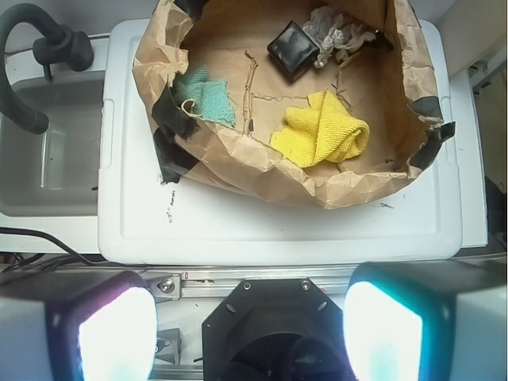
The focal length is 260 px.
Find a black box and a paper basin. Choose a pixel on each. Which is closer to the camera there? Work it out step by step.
Black box: pixel (292, 48), depth ≈ 27.8 cm
Paper basin: pixel (238, 155), depth ≈ 18.1 cm
Comparison: 18.1 < 27.8
Closer: paper basin
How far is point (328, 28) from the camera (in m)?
0.28
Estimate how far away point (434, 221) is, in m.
0.28
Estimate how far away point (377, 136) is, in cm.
29.0
